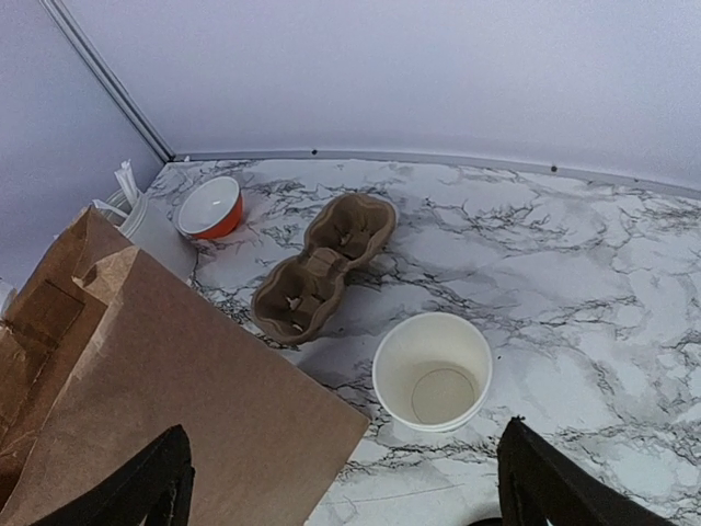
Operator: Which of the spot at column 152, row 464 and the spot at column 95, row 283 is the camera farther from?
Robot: spot at column 95, row 283
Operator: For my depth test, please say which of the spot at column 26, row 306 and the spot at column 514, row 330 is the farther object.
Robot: spot at column 514, row 330
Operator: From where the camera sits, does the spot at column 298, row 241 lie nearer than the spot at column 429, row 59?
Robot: no
